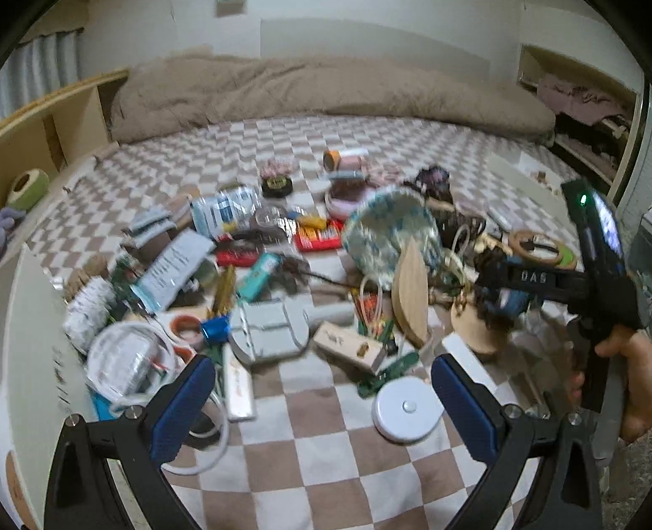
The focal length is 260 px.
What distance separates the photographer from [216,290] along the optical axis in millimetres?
250

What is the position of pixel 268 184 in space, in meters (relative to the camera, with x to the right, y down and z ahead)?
(-0.090, -0.128, 0.386)

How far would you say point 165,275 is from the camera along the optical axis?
0.758 ft

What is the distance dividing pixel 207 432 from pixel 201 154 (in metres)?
0.57

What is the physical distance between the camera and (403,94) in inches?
28.26

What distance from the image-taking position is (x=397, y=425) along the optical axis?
0.15 m

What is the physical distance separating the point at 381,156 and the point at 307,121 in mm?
311

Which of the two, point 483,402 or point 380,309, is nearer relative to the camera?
point 483,402

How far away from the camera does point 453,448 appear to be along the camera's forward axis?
0.14 metres

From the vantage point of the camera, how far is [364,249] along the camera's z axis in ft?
0.80

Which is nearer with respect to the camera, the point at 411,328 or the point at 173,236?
the point at 411,328

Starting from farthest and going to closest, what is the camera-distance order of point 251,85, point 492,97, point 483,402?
point 492,97
point 251,85
point 483,402

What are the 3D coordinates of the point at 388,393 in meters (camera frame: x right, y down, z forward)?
(0.046, 0.094, 0.169)

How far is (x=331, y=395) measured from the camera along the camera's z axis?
18.0 cm

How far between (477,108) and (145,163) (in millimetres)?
1106

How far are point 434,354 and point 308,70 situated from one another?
0.93m

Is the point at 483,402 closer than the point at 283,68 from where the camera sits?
Yes

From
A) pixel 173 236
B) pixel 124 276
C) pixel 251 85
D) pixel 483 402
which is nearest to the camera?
pixel 483 402

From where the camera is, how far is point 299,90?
70.6cm

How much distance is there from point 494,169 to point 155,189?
0.76 metres

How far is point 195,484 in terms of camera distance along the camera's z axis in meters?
0.12

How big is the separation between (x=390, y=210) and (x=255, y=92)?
0.73 metres

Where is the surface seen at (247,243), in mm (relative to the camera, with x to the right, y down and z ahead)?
(-90, -26, 287)
